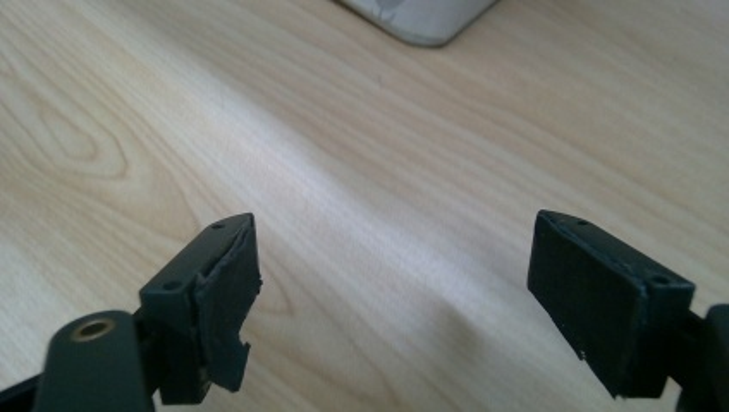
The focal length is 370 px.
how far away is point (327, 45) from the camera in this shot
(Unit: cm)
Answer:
17.3 centimetres
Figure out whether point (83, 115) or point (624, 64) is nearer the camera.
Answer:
Point (83, 115)
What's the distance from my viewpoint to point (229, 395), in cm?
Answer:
10.2 centimetres
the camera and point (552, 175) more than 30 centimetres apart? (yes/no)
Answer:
No
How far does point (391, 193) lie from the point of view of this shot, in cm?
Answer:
13.9 centimetres
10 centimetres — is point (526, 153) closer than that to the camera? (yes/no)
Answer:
No
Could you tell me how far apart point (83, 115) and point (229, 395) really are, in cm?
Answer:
11.6 centimetres
